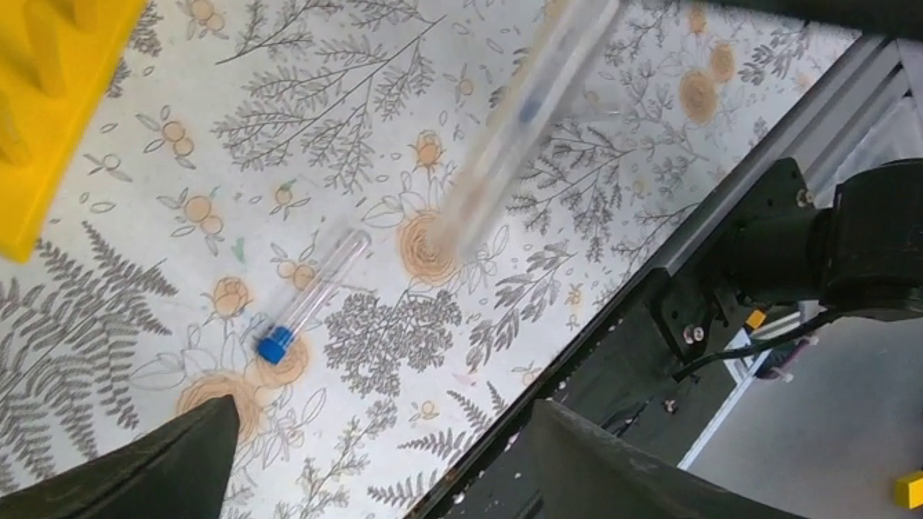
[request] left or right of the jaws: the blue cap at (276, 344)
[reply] left
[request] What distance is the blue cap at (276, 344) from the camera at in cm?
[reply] 28.7 centimeters
